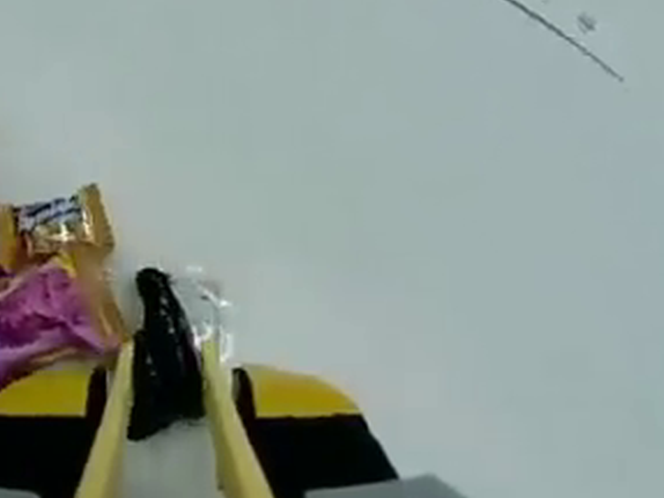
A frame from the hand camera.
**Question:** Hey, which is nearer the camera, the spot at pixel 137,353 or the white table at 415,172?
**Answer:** the spot at pixel 137,353

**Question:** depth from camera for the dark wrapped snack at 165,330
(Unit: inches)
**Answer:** 5.4 inches

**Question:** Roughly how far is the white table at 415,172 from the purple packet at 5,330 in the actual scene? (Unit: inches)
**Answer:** 6.3 inches

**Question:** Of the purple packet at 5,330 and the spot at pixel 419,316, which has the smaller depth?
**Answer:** the purple packet at 5,330

